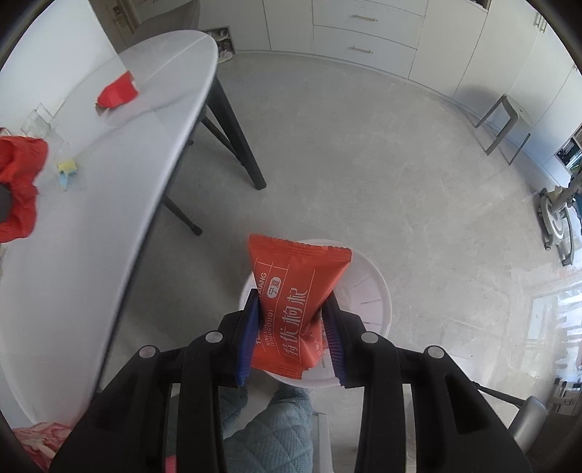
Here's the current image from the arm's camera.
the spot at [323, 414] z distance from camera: 70 centimeters
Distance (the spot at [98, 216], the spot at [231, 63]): 205 centimeters
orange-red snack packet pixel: [294, 298]
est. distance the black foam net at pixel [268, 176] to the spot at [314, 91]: No black foam net visible
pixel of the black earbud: Black earbud not found
